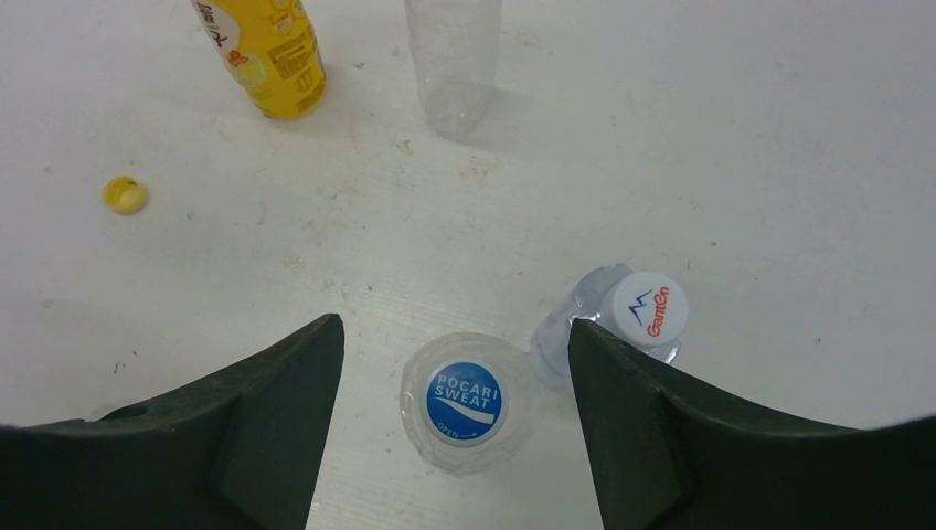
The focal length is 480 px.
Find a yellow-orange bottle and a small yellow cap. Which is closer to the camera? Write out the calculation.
Yellow-orange bottle: pixel (262, 33), depth: about 33.5 cm
Small yellow cap: pixel (125, 195), depth: about 40.2 cm
Comparison: 33.5 < 40.2
Answer: yellow-orange bottle
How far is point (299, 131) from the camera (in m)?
0.421
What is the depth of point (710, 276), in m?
0.383
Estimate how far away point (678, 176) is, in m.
0.409
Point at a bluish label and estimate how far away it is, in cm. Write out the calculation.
Location: (463, 394)
Edge pixels: (464, 362), (464, 440)
Size in pixels = 440 - 362 = 78 px
True size: about 2.4 cm
Depth = focal length * true size / size in pixels = 480 * 2.4 / 78 = 14.8 cm
